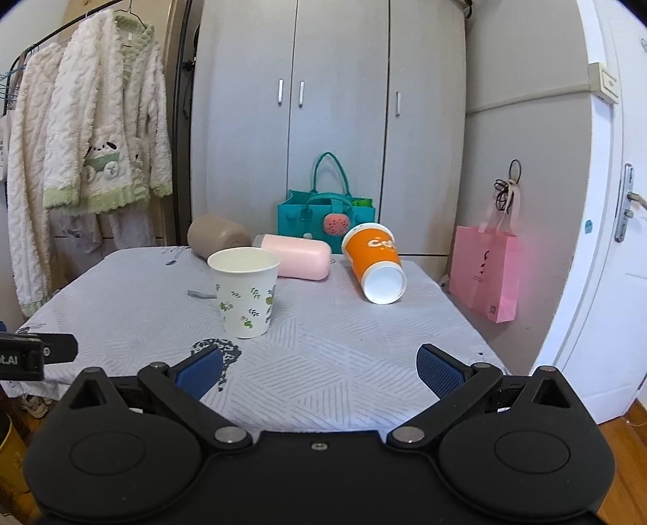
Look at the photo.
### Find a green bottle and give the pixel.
Not in this picture.

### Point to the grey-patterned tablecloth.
(344,355)

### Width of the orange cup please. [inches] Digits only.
2.7

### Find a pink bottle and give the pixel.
(301,261)

